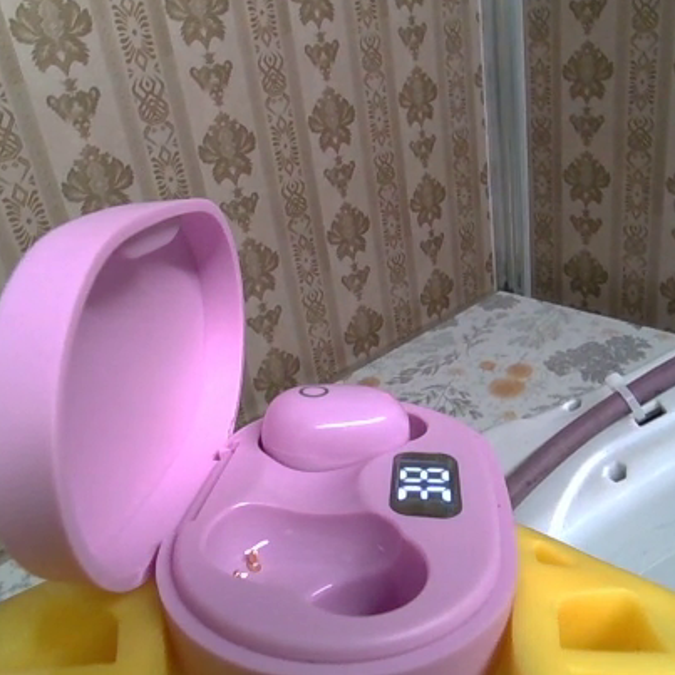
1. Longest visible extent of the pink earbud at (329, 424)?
2.1 cm.
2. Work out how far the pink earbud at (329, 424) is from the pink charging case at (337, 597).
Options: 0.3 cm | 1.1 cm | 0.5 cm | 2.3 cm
2.3 cm
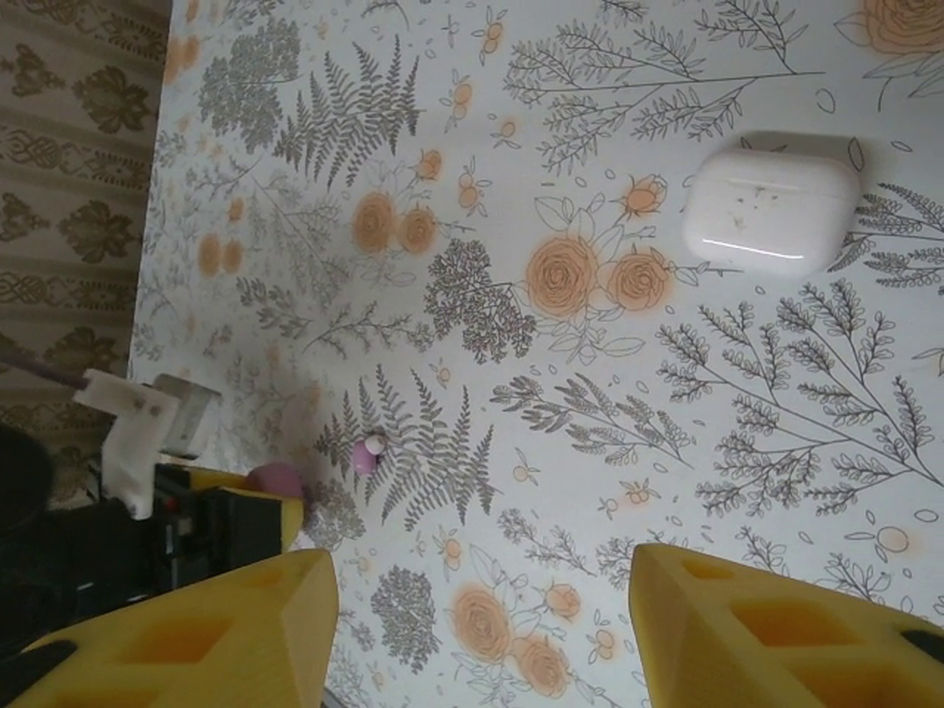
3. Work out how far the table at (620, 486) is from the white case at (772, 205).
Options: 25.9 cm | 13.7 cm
13.7 cm
